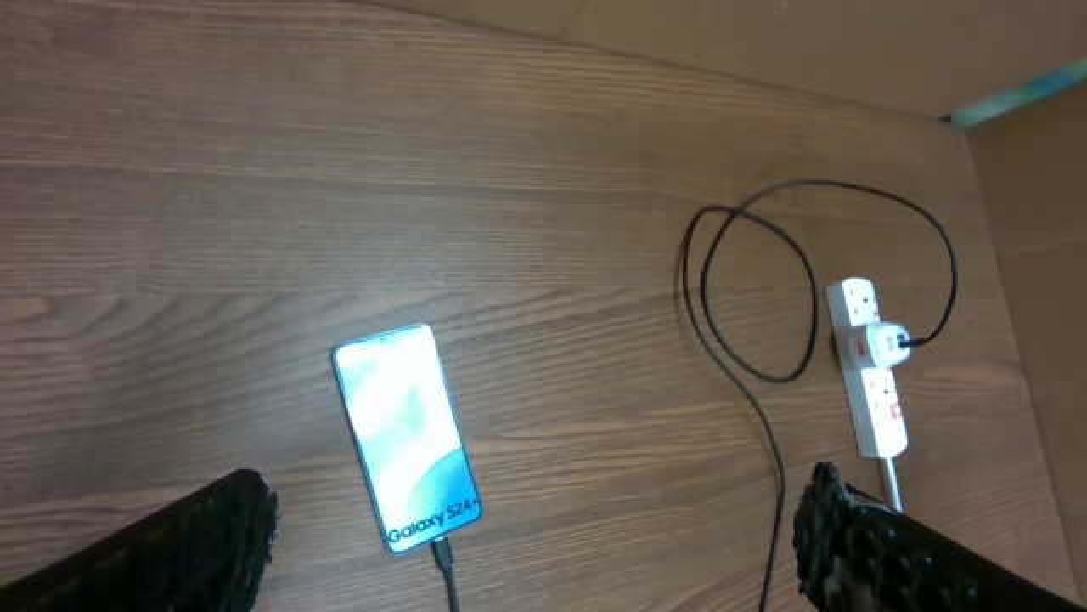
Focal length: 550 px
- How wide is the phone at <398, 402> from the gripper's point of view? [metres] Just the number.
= 0.073
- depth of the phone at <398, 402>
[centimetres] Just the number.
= 41.6
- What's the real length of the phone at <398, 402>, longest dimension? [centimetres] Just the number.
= 15.7
